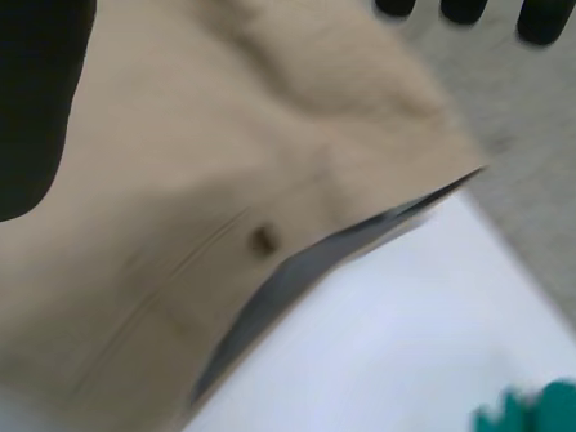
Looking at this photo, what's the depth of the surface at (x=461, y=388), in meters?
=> 0.494 meters
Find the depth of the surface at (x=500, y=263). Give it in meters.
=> 0.592 meters
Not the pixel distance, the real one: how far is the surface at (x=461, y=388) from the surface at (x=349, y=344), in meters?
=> 0.128 meters
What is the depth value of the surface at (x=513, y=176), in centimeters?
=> 57.6 centimeters
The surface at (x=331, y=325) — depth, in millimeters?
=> 463 millimeters
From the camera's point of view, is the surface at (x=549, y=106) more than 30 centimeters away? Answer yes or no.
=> Yes
